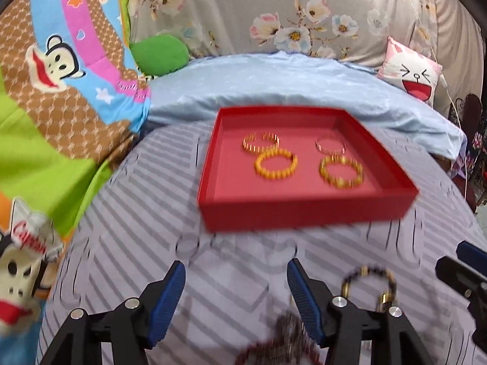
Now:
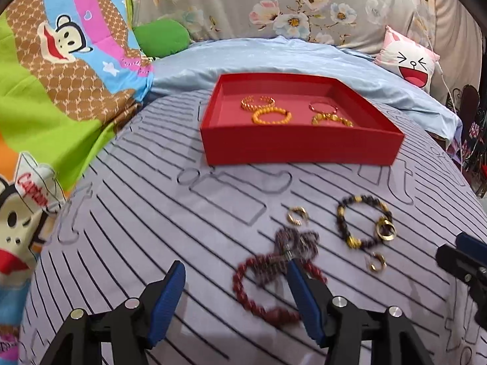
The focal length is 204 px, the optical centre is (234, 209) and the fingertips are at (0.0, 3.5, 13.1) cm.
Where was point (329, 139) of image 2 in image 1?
[339, 207]
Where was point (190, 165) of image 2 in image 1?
[189, 230]
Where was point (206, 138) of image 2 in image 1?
[205, 211]
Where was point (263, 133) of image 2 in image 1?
[267, 207]
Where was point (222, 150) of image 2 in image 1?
[223, 220]
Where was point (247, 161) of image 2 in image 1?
[250, 227]
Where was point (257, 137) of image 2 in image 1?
[261, 209]
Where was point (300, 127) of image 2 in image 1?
[309, 200]
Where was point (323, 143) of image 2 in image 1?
[332, 211]
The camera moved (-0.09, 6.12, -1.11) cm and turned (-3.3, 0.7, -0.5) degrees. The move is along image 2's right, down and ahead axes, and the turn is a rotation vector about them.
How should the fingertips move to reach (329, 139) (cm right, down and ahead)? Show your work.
Same point in image 1: (339, 207)
Lens distortion: too large to triangulate
Depth by eye ≈ 18.6 cm
Right of the camera ≈ 9.8 cm
Down from the camera ≈ -7.2 cm
Offset = (right, down, depth) - fingertips = (9.8, -7.2, 18.6) - (0.0, 3.5, 13.1) = (9.8, -10.7, 5.5) cm
Would closing now pinch that exact spot? no
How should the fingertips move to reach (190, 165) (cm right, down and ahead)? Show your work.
Same point in image 1: (189, 230)
Lens distortion: small
With the camera's turn undone = (189, 230) rotated by (3.3, -0.7, 0.5) degrees = (186, 218)
Shift in y = 218 - 165 = 53 px
Pixels from centre = 218 - 209 = 9 px
Depth = (focal length · move down - pixels from centre · move ahead) / shift = (204 · 6.12 - 9 · (-1.11)) / 53 = (1248.48 - (-9.99)) / 53 = 1258.47 / 53 = 23.7 cm
Right of the camera ≈ -5.3 cm
Down from the camera ≈ -5.3 cm
Offset = (right, down, depth) - fingertips = (-5.3, -5.3, 23.7) - (0.0, 3.5, 13.1) = (-5.3, -8.8, 10.6) cm
Would closing now pinch that exact spot? no
